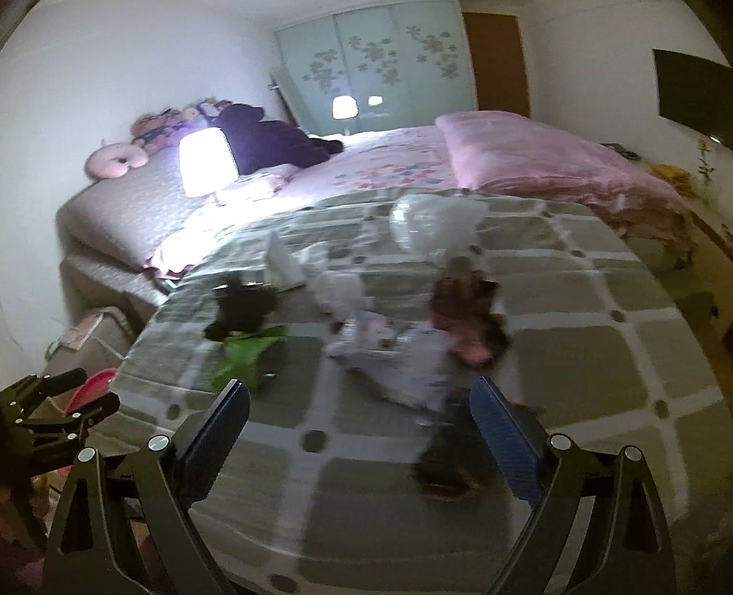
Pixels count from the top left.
green wrapper (x, y) ... <248, 353>
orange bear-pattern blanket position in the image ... Not visible.
